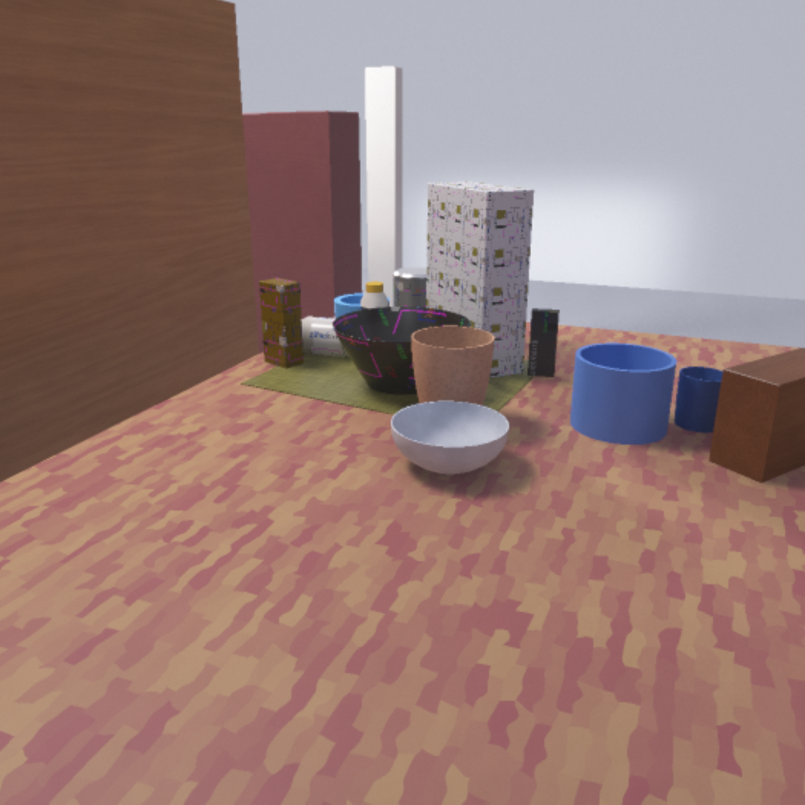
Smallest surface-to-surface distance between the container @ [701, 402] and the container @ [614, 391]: 0.013 meters
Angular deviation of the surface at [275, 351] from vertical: 0 degrees
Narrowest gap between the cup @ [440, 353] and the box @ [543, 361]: 0.155 meters
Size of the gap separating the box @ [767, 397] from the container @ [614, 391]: 0.062 meters
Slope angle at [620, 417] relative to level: 90 degrees
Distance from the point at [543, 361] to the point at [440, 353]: 0.265 meters
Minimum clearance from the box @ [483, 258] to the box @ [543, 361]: 0.007 meters
